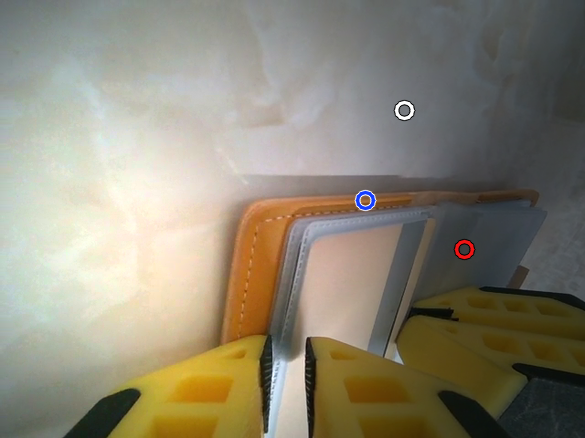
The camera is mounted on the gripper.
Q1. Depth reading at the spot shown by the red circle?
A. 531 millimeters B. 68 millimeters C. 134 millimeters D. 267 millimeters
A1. C

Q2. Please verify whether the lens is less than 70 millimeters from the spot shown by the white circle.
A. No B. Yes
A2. A

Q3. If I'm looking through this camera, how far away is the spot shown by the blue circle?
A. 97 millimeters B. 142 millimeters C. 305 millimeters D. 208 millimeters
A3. A

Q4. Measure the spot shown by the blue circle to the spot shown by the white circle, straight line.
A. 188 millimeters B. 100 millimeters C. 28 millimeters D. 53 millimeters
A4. C

